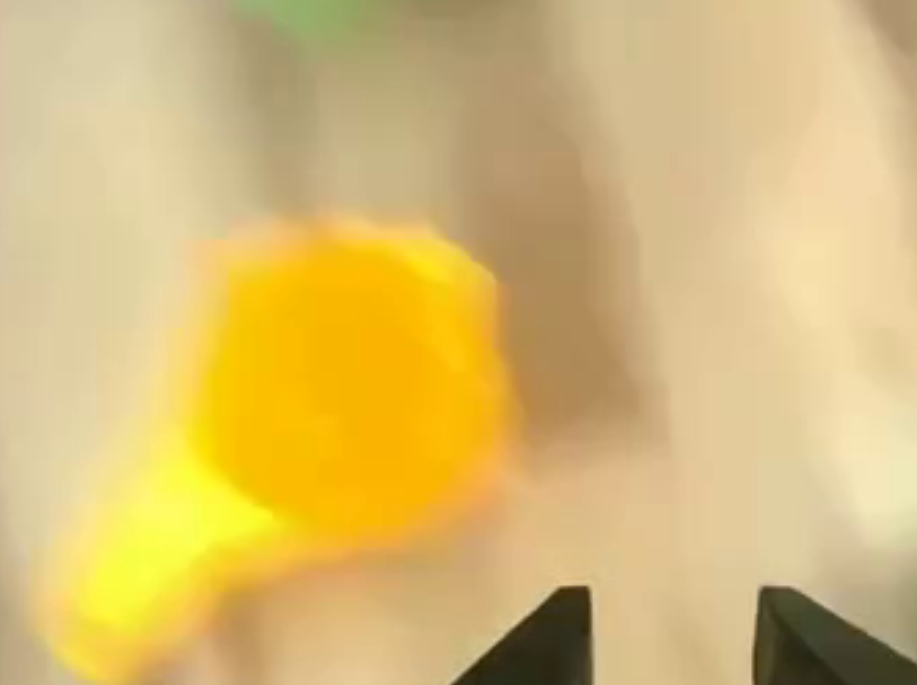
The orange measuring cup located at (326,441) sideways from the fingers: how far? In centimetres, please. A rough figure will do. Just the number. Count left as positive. 9
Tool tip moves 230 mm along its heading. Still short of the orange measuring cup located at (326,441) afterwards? no
